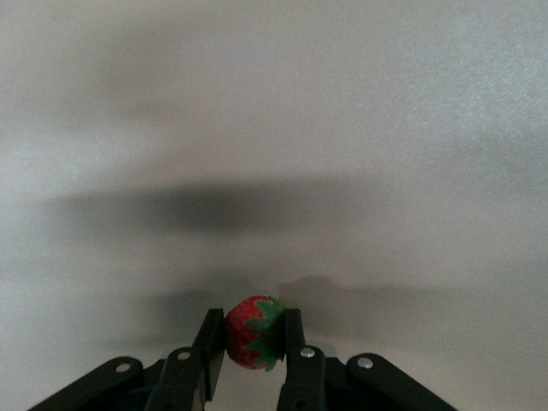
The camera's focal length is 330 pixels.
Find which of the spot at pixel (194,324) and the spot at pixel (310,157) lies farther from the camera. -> The spot at pixel (194,324)
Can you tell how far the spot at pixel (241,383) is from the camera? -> 18.6 centimetres
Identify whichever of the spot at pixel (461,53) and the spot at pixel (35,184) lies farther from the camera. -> The spot at pixel (35,184)
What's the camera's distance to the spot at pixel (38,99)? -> 19.4 centimetres
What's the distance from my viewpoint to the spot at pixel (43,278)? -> 21.2 centimetres
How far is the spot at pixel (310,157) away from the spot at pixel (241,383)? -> 13.1 centimetres
